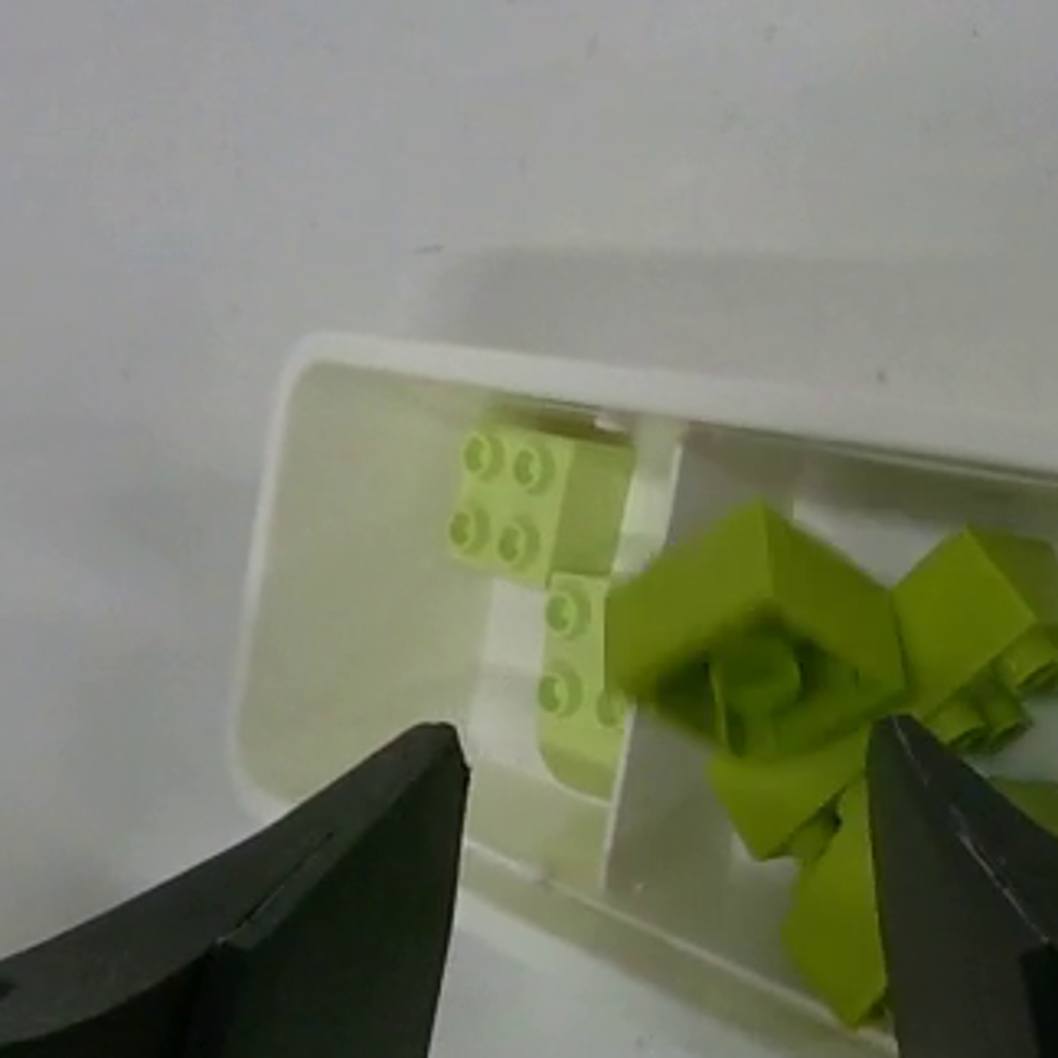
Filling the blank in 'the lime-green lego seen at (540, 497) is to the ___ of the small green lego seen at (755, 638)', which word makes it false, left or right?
right
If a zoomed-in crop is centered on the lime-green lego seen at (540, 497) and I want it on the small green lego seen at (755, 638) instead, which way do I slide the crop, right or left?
right
